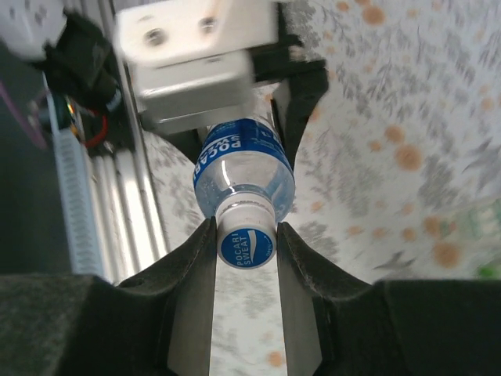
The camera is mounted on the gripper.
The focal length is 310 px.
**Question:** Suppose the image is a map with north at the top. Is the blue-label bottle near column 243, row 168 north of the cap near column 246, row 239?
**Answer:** Yes.

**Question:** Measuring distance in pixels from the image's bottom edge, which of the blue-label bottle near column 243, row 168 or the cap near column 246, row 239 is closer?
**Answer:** The cap.

